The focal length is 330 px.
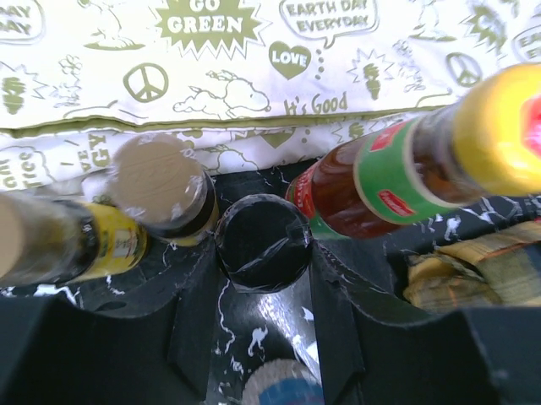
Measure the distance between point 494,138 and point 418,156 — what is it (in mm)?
27

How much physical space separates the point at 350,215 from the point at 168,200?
0.086 meters

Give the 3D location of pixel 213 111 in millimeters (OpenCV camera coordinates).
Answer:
(-39, -63, 220)

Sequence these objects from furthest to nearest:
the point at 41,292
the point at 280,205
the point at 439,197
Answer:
1. the point at 41,292
2. the point at 280,205
3. the point at 439,197

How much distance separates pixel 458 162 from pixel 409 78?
174 millimetres

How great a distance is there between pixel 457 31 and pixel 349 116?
0.378 ft

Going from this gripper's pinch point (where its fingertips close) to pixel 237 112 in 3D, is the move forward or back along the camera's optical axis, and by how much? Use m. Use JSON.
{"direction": "forward", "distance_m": 0.072}

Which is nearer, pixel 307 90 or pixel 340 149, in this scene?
pixel 340 149

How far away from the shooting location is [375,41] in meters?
0.239

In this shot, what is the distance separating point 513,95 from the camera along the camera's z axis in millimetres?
78

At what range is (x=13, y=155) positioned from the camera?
19.8cm

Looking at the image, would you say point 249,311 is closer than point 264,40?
No

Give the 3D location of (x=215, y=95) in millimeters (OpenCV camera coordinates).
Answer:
(-38, -75, 224)

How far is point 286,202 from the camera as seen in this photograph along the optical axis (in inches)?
5.55

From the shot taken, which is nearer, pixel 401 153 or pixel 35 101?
pixel 401 153

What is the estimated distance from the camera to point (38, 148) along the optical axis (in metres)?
0.201

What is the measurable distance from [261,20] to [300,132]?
8.0cm

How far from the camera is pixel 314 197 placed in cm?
17.7

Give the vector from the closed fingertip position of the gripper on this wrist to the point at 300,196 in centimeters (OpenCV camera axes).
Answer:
(1.9, -2.5, 5.2)

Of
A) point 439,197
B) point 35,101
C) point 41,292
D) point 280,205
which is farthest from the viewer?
point 41,292

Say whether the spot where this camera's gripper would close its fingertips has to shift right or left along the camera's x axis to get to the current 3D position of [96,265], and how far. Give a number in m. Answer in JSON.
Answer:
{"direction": "left", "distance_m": 0.076}

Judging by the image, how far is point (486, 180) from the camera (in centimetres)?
8.4

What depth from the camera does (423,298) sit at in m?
0.083

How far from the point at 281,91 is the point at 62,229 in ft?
0.529

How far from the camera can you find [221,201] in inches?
9.91

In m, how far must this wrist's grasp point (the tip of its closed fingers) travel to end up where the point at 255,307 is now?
0.115

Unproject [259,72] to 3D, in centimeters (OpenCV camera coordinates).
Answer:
(-0.8, -9.1, 22.4)
